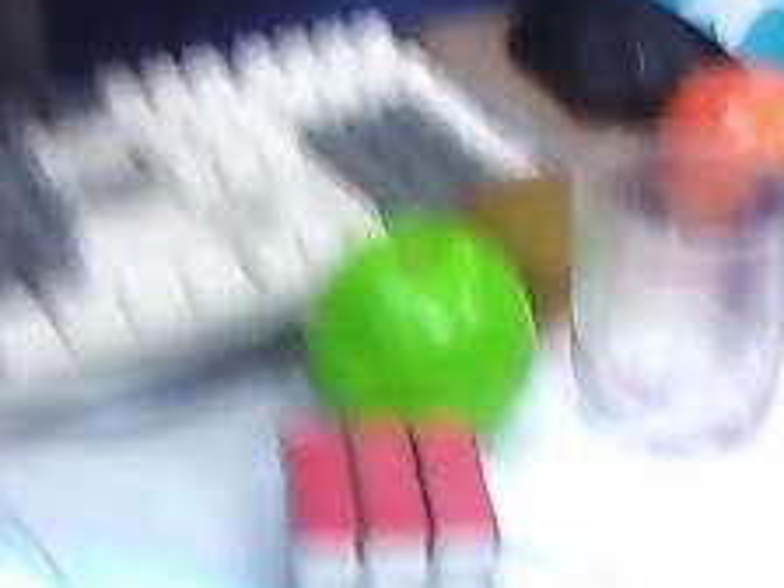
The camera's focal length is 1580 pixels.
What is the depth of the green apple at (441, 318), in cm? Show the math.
Physical size ≈ 7.5 cm
Opposite edges: (315, 306), (534, 328)
Apparent size = √((534 - 315)² + (328 - 306)²) = 220 px
Distance from the camera = focal length × physical size / apparent size = 1580 × 7.5 / 220 = 53.9 cm
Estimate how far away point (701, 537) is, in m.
0.524
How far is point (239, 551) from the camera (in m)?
0.504
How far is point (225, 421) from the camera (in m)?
0.555
